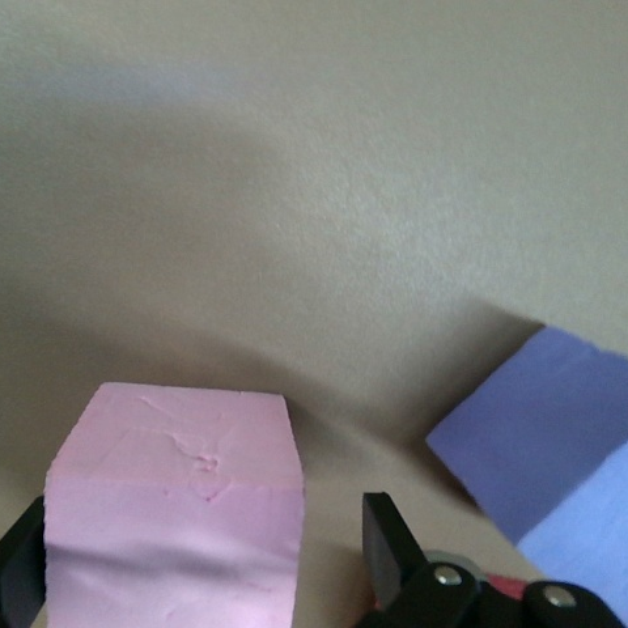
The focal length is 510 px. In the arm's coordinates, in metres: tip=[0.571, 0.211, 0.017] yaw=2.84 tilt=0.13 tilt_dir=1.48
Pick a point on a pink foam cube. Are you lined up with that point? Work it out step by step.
Pink foam cube: at (173, 505)
Spot straight below the gripper: (214, 500)
Error right in the image: about -0.007 m
Error up in the image: about 0.024 m
Image right, in the arm's axes = (cos(yaw), sin(yaw)) = (cos(2.84), sin(2.84)) = (-0.955, 0.297)
Image up, in the arm's axes = (-sin(yaw), cos(yaw)) = (-0.297, -0.955)
Move = error right * image right + error up * image up = -0.007 * (-0.955, 0.297) + 0.024 * (-0.297, -0.955) = (0.000, -0.025) m
Target = tip + move = (0.571, 0.211) + (0.000, -0.025) = (0.571, 0.186) m
Length of the move = sqrt(0.000^2 + (-0.025)^2) = 0.025 m
Lined up (within 0.02 m)? 0.025 >= 0.02, so no
